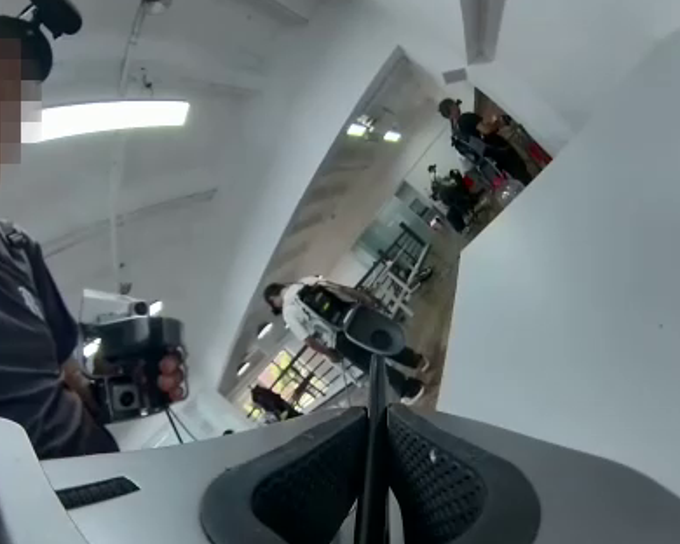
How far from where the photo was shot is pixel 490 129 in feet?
7.10

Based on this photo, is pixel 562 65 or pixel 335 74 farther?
pixel 335 74

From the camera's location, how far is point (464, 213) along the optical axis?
4164 millimetres

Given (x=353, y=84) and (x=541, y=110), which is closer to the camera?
(x=541, y=110)

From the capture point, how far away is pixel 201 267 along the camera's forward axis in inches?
150.32

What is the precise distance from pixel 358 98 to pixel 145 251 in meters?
2.90

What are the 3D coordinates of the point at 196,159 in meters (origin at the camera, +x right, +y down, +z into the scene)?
(-1.595, -1.227, 2.628)

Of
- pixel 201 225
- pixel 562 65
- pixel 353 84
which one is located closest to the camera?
pixel 562 65

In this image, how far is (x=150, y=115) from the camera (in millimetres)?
1408

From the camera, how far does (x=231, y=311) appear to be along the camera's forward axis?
4000 mm

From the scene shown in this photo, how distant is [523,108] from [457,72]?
593 mm

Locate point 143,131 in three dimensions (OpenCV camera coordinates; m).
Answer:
(-1.676, -1.174, 1.835)

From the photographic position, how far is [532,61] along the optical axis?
1019mm

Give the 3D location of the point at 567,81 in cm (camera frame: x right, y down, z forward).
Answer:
(115.5, -102.0, 89.7)

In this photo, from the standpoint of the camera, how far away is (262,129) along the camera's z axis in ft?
8.51

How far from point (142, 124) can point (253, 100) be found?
4.694 ft

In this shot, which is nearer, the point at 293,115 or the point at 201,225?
the point at 293,115

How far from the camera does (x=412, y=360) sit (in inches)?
73.01

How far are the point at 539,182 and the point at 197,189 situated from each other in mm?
3348

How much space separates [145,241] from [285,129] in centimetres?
203.1

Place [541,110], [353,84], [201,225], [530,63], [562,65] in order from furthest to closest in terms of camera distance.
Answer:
[201,225] → [353,84] → [541,110] → [530,63] → [562,65]

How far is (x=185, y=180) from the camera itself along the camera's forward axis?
8.871 feet

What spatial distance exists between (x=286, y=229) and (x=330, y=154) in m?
0.98
